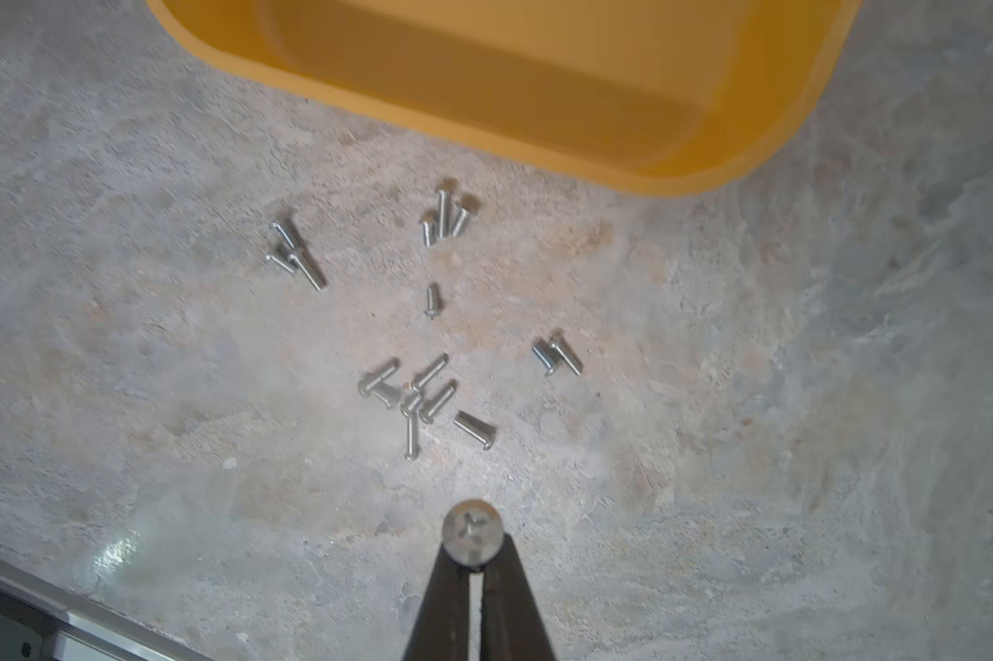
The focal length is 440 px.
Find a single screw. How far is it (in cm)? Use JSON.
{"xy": [472, 539], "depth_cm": 8.5}
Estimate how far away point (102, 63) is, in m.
0.23
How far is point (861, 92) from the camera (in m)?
0.19
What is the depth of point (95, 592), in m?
0.29
